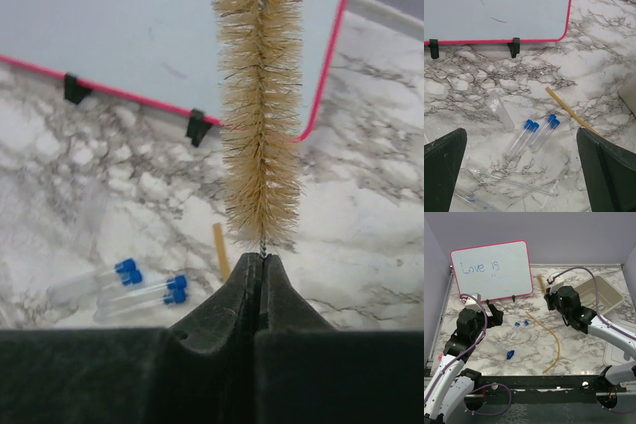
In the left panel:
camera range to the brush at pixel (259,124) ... 11.8 cm.
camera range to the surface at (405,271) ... 35.0 cm.
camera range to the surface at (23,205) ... 43.6 cm.
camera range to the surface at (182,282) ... 37.0 cm.
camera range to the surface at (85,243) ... 41.0 cm.
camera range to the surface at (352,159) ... 40.3 cm.
